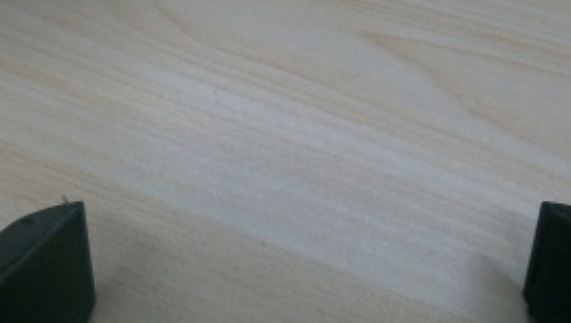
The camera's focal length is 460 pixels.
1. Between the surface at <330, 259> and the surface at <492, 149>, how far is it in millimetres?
52 mm
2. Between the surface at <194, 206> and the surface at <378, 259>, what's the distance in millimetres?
45 mm
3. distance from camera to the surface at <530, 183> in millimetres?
115 mm
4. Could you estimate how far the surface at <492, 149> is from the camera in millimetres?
120 mm
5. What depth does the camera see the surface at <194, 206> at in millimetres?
109 mm
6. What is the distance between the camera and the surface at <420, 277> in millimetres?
102 mm
